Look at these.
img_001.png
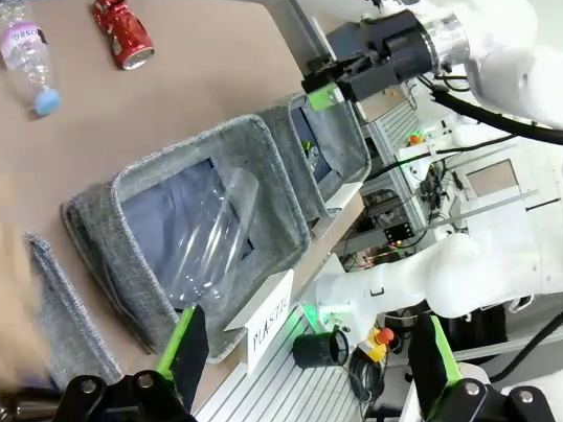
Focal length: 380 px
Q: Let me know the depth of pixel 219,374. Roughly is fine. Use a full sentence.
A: In this image, the depth of pixel 219,374 is roughly 51 centimetres.
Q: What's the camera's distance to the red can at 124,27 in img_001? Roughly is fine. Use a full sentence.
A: In camera coordinates, the red can at 124,27 in img_001 has a depth of 47 centimetres.
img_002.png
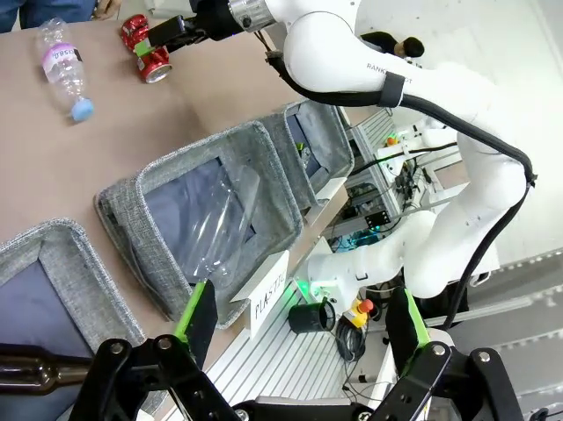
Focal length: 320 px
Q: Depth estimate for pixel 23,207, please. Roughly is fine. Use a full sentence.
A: The z-distance from the camera to pixel 23,207 is 30 centimetres.
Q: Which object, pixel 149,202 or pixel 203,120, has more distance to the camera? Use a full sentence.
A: Out of pixel 149,202 and pixel 203,120, the one further from the camera is pixel 203,120.
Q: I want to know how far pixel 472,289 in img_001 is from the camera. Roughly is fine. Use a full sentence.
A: The distance from the camera to pixel 472,289 in img_001 is 68 centimetres.
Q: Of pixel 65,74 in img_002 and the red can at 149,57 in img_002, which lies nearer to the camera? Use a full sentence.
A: Comparing pixel 65,74 in img_002 and the red can at 149,57 in img_002, the smaller distance from the camera belongs to pixel 65,74 in img_002.
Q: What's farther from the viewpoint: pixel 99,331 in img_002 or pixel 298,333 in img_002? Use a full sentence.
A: Depth comparison of pixel 99,331 in img_002 and pixel 298,333 in img_002: the farther is pixel 298,333 in img_002.
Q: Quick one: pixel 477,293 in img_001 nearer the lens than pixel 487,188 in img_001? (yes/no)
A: Yes.
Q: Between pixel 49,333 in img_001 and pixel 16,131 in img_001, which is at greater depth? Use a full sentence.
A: For pixel 49,333 in img_001 versus pixel 16,131 in img_001, the deeper object is pixel 16,131 in img_001.
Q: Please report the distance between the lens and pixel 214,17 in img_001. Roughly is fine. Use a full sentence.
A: Pixel 214,17 in img_001 is at a depth of 72 centimetres.
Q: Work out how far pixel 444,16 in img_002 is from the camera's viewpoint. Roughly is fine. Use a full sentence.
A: The distance from the camera to pixel 444,16 in img_002 comes out to 221 centimetres.
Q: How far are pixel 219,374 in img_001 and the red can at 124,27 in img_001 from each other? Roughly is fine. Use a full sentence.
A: distance from pixel 219,374 in img_001 to the red can at 124,27 in img_001 is roughly 52 centimetres
